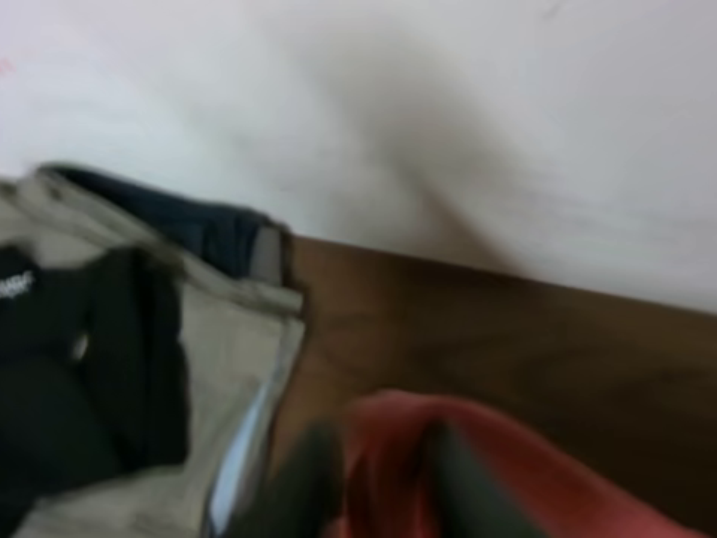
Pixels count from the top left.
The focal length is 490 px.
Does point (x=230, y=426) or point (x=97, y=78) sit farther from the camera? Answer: Point (x=230, y=426)
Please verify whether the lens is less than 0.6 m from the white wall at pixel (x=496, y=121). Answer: Yes
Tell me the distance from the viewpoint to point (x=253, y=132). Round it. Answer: 0.34 m
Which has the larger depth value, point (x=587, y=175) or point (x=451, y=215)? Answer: Point (x=451, y=215)
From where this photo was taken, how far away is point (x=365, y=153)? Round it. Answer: 0.34 m
